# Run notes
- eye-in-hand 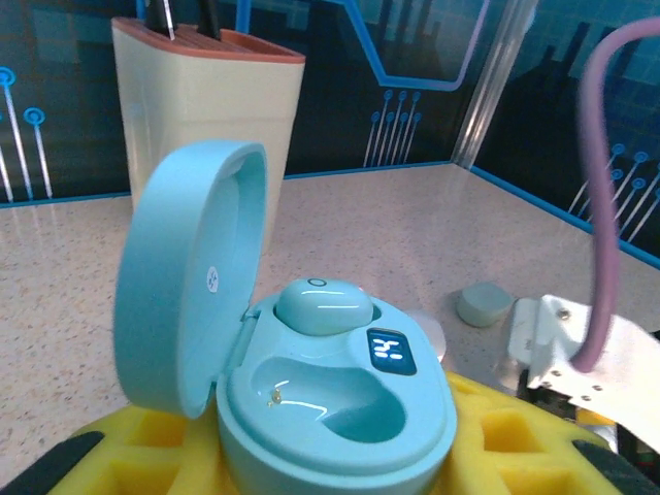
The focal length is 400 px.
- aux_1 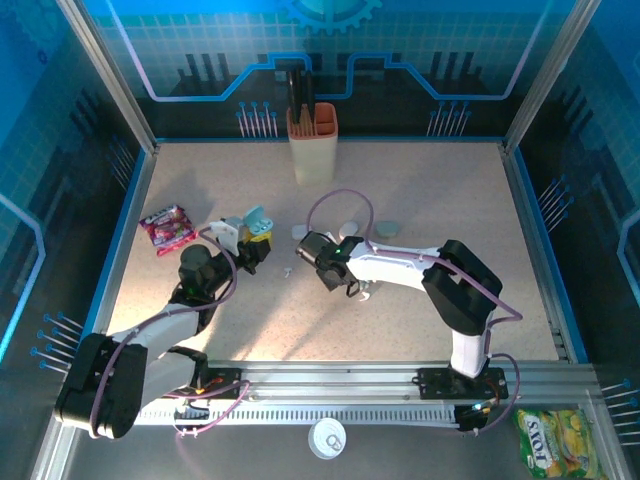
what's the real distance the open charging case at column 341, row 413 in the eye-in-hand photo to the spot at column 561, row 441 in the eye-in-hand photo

~34 millimetres

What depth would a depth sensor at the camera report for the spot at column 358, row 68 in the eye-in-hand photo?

~640 millimetres

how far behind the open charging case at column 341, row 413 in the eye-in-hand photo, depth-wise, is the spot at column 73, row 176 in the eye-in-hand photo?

~411 millimetres

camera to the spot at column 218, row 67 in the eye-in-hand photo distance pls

~290 millimetres

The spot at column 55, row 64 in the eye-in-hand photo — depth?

~415 millimetres

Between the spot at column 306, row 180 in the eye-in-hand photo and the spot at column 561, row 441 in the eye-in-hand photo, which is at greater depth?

The spot at column 306, row 180 in the eye-in-hand photo

